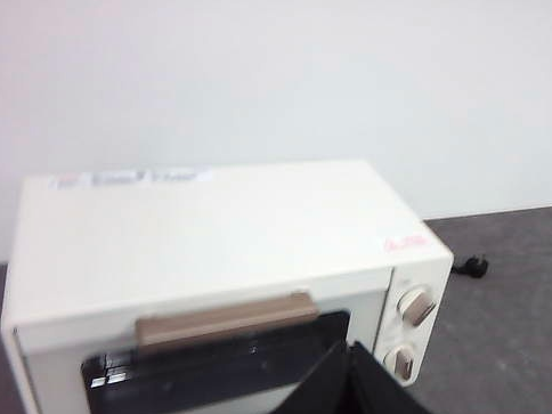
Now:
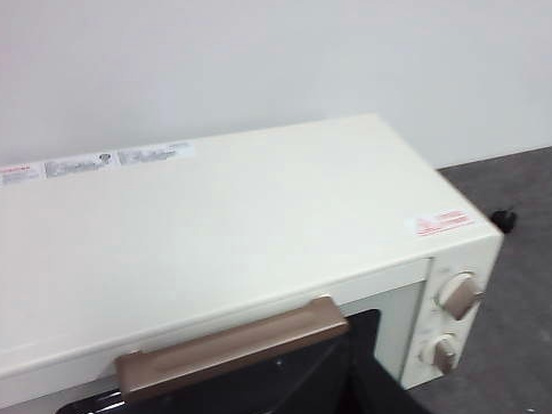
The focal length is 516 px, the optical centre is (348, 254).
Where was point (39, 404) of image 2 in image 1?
[71, 351]
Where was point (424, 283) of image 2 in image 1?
[388, 292]
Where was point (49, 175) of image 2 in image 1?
[95, 184]
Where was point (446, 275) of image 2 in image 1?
[406, 286]
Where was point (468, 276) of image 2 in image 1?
[424, 290]
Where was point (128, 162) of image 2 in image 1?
[158, 179]
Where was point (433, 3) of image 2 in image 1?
[423, 78]
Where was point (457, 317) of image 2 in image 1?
[414, 325]
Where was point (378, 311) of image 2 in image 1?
[348, 312]
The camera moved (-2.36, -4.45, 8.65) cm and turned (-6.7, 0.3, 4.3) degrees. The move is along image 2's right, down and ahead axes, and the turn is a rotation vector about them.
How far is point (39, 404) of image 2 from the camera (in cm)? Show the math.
Match in image 1: (71, 351)
Lens distortion: small
Without the rotation = (71, 351) rotated by (6.7, -0.3, -4.3) degrees = (78, 310)
Disparity in y = 310 - 404 = -94 px
Pixels from centre = 310 - 254 = 56 px
Depth = (focal length × move down - pixels from centre × move ahead) / disparity = (516 × (-4.45) - 56 × 8.65) / (-94) = (-2296.2 - 484.4) / (-94) = -2780.6 / (-94) = 29.6 cm
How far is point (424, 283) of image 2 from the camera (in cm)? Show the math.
Match in image 1: (388, 292)
Lens distortion: small
Without the rotation = (388, 292) rotated by (6.7, -0.3, -4.3) degrees = (386, 229)
Disparity in y = 229 - 283 = -54 px
Pixels from centre = 229 - 254 = -25 px
Depth = (focal length × move down - pixels from centre × move ahead) / disparity = (516 × (-4.45) - (-25) × 8.65) / (-54) = (-2296.2 - (-216.25)) / (-54) = -2079.95 / (-54) = 38.5 cm
